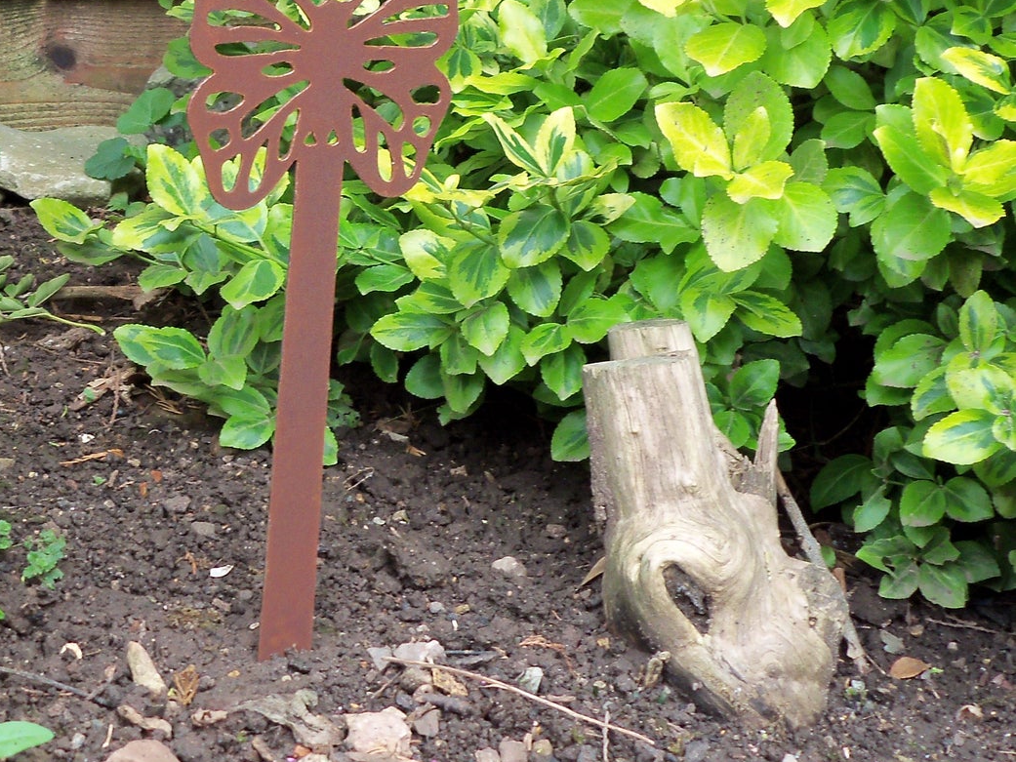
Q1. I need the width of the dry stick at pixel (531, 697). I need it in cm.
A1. Something like 0.3 centimeters.

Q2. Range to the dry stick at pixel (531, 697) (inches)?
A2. I'd say 36.6 inches.

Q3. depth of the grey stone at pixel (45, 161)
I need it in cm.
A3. Its depth is about 138.2 centimeters.

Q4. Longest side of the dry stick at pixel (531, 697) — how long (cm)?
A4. Somewhere around 13.0 centimeters.

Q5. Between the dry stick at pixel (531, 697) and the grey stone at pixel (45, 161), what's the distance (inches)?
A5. Approximately 23.8 inches.

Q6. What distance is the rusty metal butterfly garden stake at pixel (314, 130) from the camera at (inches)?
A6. It's 34.9 inches away.

